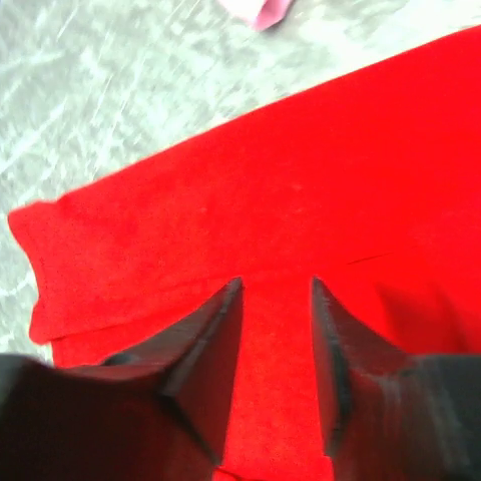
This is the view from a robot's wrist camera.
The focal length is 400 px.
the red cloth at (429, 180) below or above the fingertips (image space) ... above
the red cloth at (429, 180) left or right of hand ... right
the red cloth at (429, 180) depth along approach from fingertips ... 43 millimeters
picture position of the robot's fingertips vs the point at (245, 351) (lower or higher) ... higher
